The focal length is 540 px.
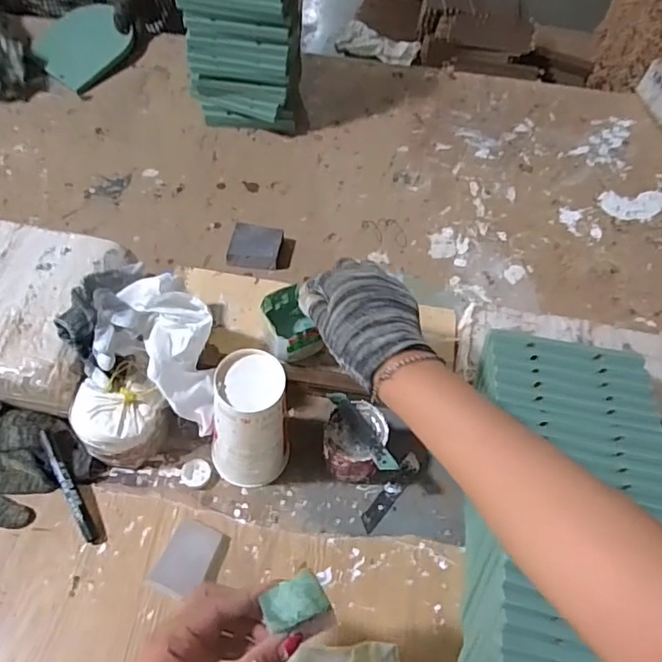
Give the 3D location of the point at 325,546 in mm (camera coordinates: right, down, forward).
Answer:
(-6, 222, 560)

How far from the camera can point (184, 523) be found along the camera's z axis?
55.7cm

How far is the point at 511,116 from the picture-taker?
0.956 metres

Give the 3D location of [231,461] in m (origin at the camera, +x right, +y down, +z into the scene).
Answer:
(-0.101, 0.133, 0.550)

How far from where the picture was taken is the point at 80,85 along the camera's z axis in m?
0.903

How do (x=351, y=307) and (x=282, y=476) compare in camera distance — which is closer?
(x=351, y=307)

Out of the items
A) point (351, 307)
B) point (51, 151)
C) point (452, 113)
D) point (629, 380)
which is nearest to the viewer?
point (351, 307)

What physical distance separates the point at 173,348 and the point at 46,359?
0.484 feet

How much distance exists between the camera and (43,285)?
59.4 centimetres

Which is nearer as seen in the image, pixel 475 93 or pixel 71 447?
pixel 71 447

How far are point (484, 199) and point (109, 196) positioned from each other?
22.51 inches

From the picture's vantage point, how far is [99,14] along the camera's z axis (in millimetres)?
958

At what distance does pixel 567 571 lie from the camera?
0.943 feet

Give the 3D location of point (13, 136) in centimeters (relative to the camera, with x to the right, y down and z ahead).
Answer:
(-51.2, -31.4, 85.3)

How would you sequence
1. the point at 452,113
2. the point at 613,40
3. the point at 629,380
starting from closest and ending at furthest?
1. the point at 629,380
2. the point at 452,113
3. the point at 613,40

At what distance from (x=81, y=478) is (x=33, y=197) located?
18.06 inches

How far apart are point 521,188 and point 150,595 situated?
0.760 metres

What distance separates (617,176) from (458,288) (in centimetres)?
37.2

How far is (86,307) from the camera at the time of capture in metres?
0.554

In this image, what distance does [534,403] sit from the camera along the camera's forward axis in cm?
50.2

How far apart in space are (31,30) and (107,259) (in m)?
0.645

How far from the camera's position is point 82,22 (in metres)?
0.948

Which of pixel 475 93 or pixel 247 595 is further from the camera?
pixel 475 93
